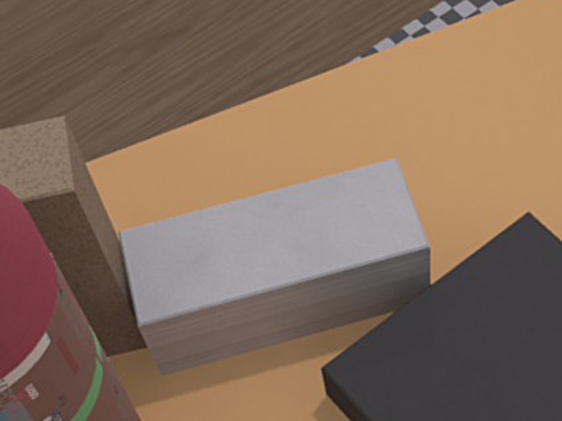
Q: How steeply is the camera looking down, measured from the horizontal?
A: roughly 55°
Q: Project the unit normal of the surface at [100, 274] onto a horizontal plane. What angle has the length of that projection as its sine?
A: roughly 90°
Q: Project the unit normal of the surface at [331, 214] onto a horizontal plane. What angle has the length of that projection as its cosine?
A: roughly 90°
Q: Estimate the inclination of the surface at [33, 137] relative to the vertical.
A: roughly 90°
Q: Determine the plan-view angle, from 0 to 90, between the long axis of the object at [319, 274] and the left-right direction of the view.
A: roughly 14°
